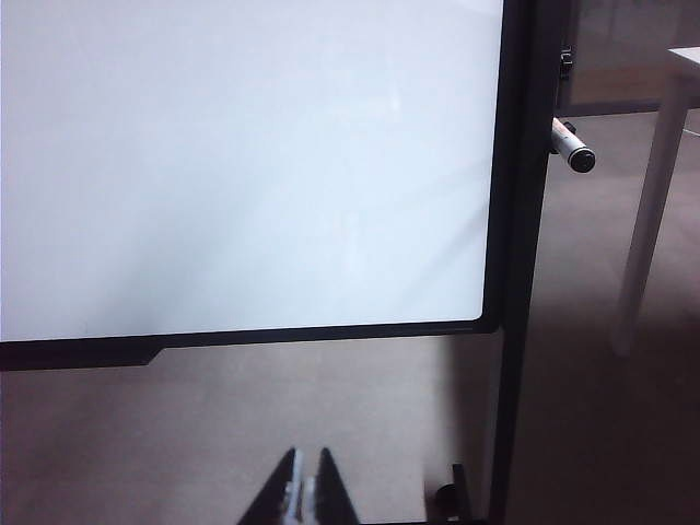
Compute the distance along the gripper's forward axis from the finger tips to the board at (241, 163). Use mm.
307 mm
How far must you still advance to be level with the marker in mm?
280 mm
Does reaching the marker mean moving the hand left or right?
right
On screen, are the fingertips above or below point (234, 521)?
above
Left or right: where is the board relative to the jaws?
left
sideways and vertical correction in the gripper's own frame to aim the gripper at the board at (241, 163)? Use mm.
87 mm to the left and 56 mm down
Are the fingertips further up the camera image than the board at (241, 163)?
no
